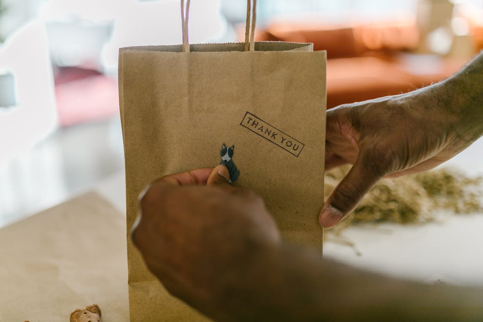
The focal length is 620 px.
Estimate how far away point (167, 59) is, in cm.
57.1
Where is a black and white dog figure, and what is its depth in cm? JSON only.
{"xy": [229, 162], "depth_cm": 59.4}
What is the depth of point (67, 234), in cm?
77.2
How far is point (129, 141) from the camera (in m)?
0.583
